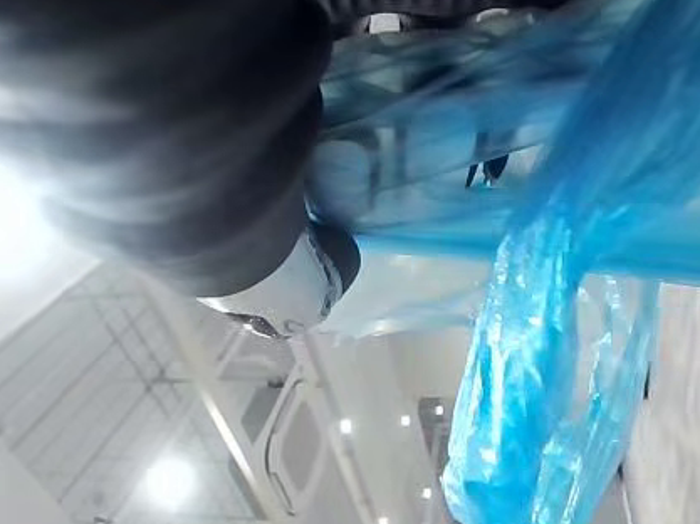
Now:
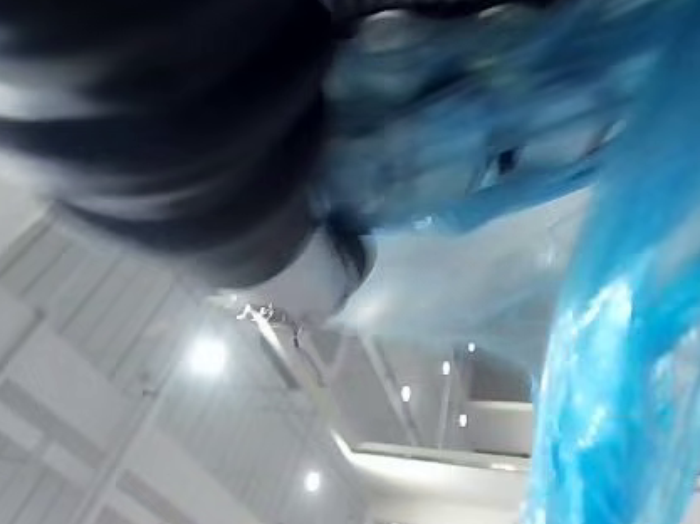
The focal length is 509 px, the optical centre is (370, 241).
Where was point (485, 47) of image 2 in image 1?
moved
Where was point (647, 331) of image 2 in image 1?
moved
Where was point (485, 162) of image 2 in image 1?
moved
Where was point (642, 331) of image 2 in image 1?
moved
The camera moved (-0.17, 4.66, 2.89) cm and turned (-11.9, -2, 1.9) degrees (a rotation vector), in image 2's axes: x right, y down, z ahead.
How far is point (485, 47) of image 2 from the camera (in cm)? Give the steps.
In image 1: it moved, so can't triangulate
Depth by eye ~ 11.4 cm
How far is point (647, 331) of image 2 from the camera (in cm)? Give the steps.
In image 1: it moved, so can't triangulate
Depth by eye ~ 12.5 cm
